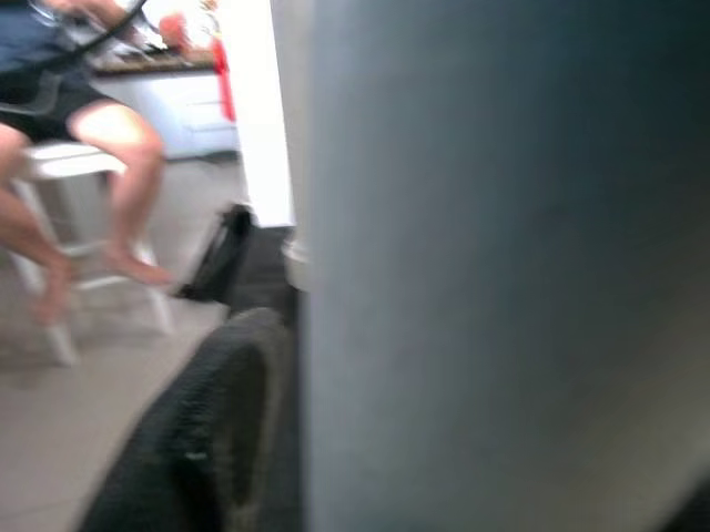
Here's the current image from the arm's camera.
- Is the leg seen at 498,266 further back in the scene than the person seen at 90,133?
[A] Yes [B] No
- B
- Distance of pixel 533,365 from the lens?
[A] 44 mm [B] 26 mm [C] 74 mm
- C
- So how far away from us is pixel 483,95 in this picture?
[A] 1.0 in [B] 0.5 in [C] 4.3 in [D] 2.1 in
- D
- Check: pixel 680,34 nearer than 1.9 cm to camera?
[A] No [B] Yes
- A
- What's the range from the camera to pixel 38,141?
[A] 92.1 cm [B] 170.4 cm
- A
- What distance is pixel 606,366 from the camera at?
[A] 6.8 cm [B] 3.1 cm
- A
